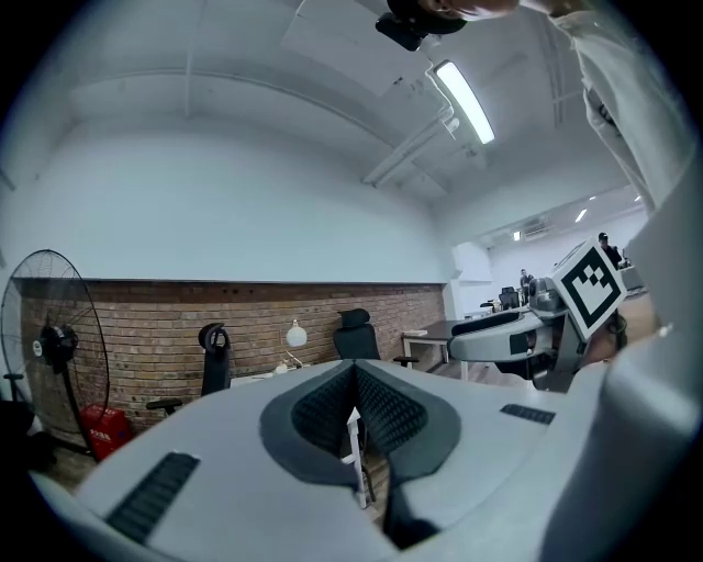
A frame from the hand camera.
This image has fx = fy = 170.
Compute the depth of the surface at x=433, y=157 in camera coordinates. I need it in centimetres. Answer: 197.3
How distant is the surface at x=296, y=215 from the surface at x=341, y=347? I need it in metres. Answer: 1.165
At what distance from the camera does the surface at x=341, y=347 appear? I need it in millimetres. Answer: 1255
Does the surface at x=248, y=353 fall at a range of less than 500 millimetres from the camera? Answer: No
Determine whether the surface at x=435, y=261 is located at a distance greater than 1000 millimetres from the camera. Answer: Yes
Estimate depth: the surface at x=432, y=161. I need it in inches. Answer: 81.1
